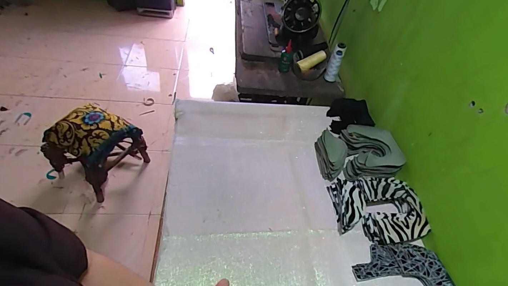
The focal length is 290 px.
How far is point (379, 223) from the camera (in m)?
0.654
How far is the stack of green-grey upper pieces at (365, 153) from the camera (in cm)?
78.3
